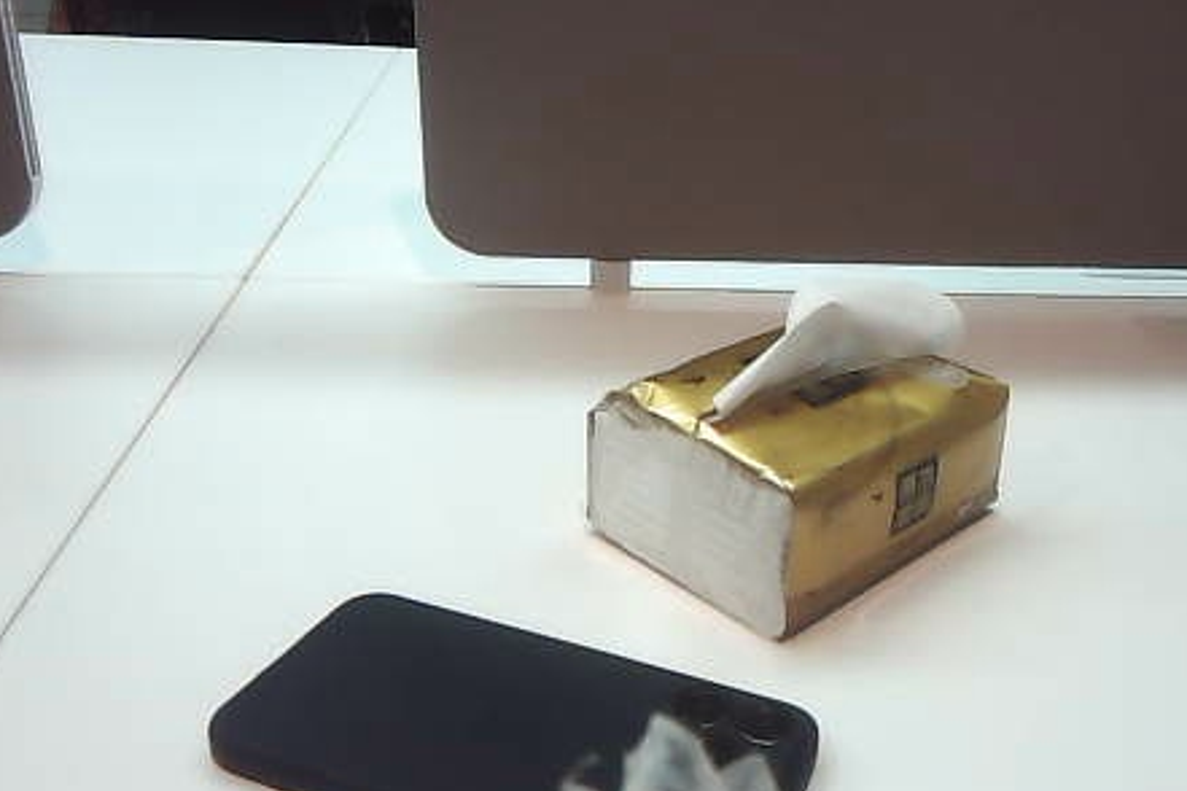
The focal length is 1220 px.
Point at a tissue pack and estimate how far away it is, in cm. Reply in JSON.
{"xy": [776, 509], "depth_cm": 39.2}
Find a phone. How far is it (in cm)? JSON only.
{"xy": [434, 725], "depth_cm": 34.9}
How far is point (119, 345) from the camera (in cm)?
59.5
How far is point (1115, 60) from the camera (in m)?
0.676
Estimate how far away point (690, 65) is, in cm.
64.8
